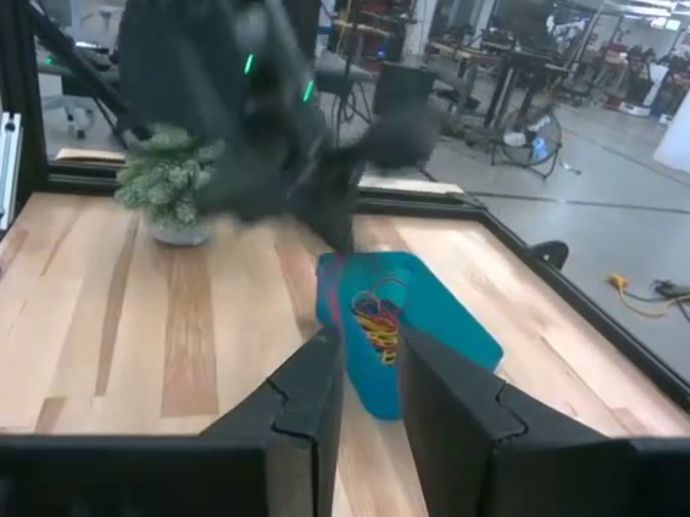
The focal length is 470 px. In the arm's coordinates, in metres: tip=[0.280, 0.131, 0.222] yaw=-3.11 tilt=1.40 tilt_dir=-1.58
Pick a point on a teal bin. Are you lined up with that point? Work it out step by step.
Teal bin: at (390, 273)
Going straight down, the gripper lands: below the image
Error right in the image ≈ 0.105 m
Error up in the image ≈ 0.377 m
Image right, in the arm's axes = (cos(yaw), sin(yaw)) = (cos(-3.11), sin(-3.11)) = (-1.000, -0.032)
Image up, in the arm's axes = (-sin(yaw), cos(yaw)) = (0.032, -1.000)
Move = error right × image right + error up × image up = 0.105 × (-1.000, -0.032) + 0.377 × (0.032, -1.000) = (-0.093, -0.380) m
Goal = tip + move = (0.280, 0.131) + (-0.093, -0.380) = (0.187, -0.249) m
Length of the move = √((-0.093)² + (-0.380)²) = 0.391 m
Lined up (within 0.02 m)? 0.391 ≥ 0.02, so no
